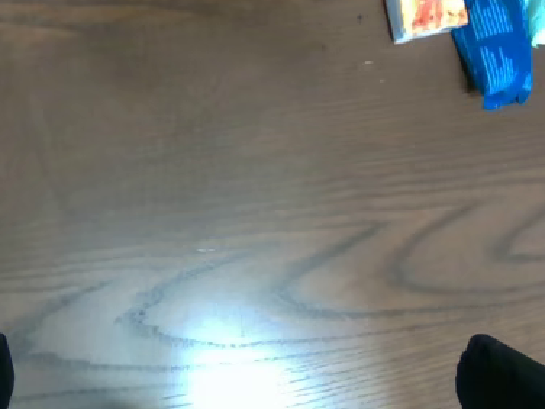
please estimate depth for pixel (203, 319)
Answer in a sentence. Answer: I'd estimate 0.362 meters.
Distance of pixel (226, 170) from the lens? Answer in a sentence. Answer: Pixel (226, 170) sits about 0.359 meters away.
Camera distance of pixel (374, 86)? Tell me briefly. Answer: Somewhere near 0.384 meters.
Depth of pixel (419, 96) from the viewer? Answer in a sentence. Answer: It's 0.395 meters away.
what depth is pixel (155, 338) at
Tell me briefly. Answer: Approximately 0.353 meters.
